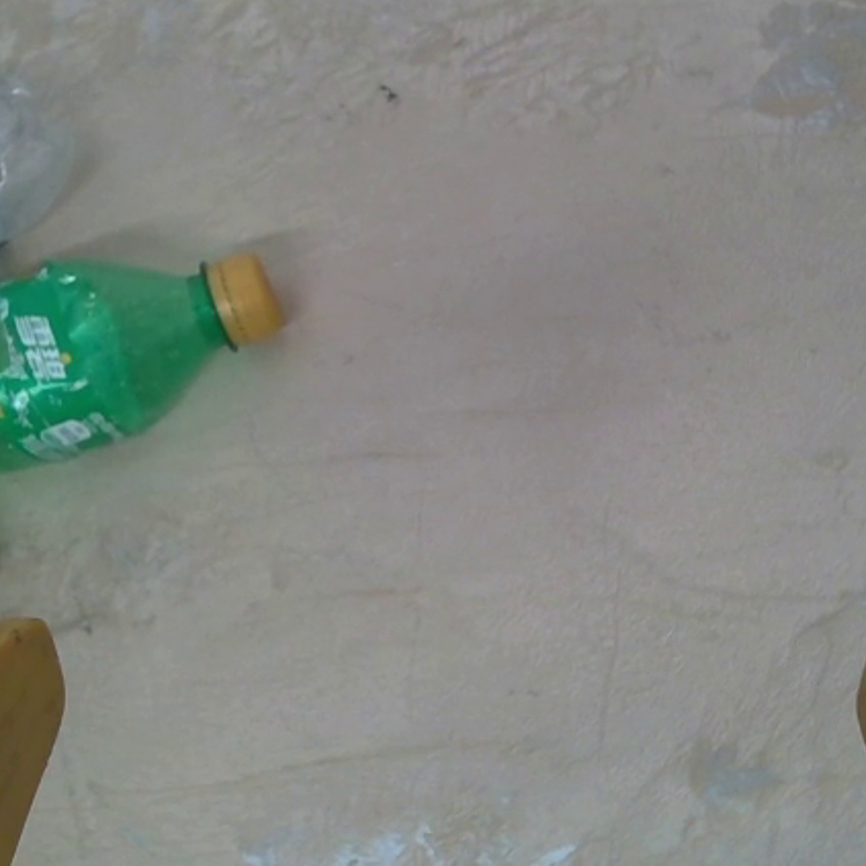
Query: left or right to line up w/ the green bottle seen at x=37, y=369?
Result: Left
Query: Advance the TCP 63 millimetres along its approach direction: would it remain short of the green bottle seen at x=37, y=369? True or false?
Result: True
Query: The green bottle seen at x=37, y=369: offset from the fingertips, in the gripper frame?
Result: Left: 129 millimetres, down: 37 millimetres, forward: 147 millimetres
